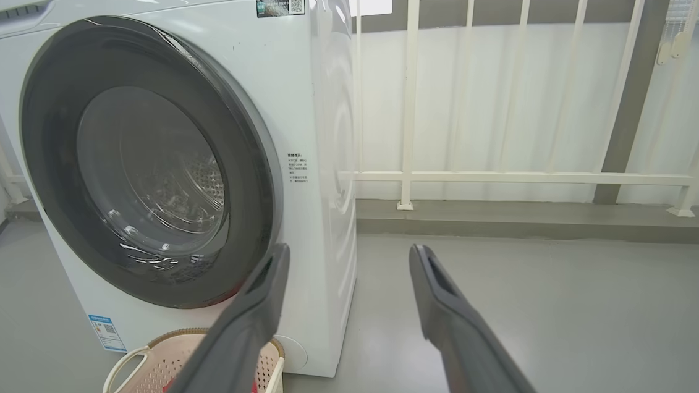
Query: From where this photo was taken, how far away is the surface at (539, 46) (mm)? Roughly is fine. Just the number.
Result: 1165
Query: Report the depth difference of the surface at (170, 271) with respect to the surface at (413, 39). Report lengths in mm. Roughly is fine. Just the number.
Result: -615
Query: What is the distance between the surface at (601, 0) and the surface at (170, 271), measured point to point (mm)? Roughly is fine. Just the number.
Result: 1618
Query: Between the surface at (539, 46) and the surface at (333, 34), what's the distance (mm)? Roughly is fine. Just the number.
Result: 1041
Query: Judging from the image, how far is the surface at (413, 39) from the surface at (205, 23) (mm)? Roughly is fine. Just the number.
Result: 933
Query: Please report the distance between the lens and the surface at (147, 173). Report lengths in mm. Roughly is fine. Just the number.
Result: 565
